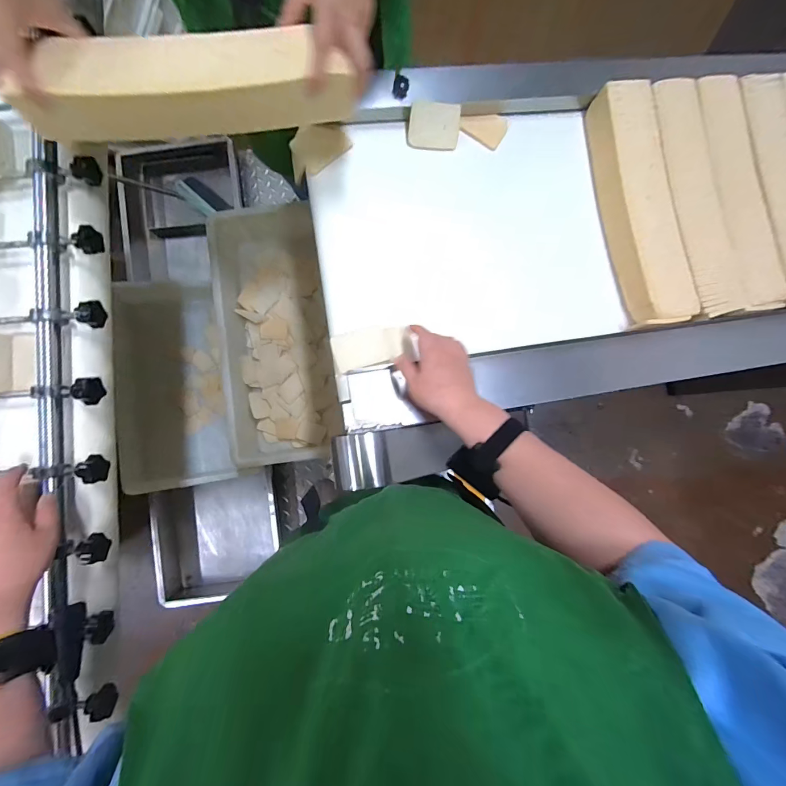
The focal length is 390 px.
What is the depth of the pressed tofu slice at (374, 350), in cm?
54.8
